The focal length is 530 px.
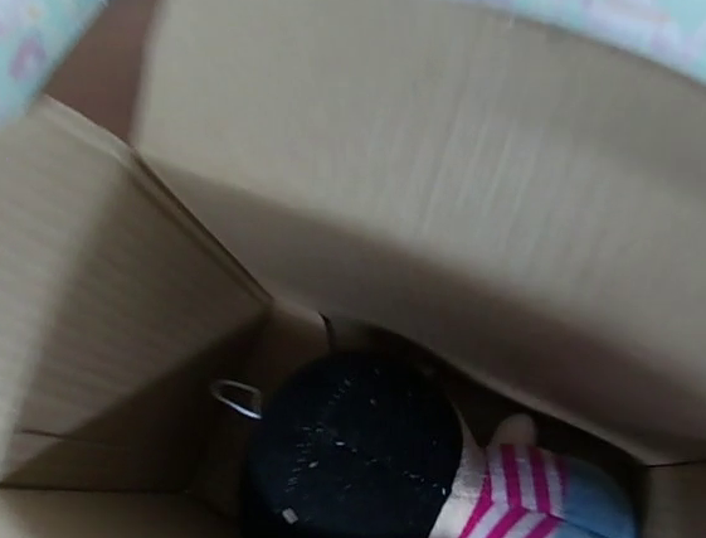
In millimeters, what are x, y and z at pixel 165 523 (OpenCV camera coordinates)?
(-88, 114, 213)

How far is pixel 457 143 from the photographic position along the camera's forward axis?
0.123m

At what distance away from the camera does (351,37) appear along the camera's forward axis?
129 mm

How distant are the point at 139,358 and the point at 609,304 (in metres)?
0.176

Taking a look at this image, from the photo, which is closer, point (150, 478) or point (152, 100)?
point (152, 100)

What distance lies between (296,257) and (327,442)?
6.9 cm

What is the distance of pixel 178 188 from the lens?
181 mm

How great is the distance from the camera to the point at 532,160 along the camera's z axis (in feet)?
0.380

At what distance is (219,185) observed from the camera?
0.524ft

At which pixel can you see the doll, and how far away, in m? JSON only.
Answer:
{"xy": [364, 470], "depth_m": 0.184}

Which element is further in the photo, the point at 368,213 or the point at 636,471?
the point at 636,471

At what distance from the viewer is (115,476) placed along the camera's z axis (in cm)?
20.8

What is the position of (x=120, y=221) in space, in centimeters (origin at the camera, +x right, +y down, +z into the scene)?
(-8.1, -1.8, 17.1)

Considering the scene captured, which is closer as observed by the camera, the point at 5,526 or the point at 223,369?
the point at 5,526

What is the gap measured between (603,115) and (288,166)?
3.31 inches

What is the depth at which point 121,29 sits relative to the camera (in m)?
0.475

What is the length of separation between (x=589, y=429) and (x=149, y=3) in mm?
558

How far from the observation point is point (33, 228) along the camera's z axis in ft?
0.480
